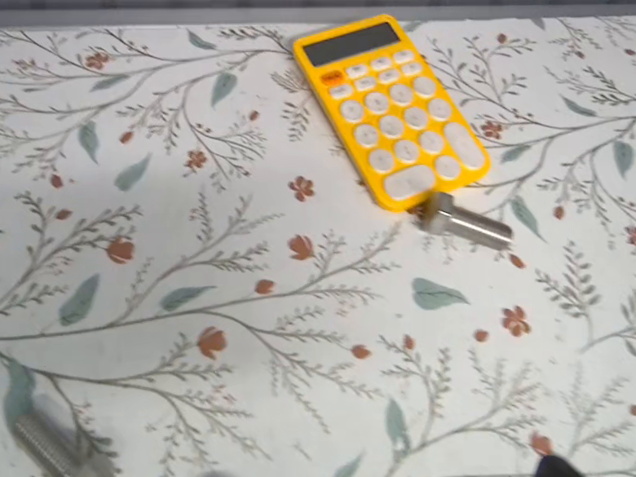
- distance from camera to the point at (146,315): 297mm
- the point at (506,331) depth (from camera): 330mm
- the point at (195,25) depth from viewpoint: 402mm
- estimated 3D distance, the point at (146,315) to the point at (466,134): 234mm
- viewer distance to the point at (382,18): 410mm
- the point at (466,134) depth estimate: 378mm
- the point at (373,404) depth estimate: 298mm
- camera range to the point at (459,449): 296mm
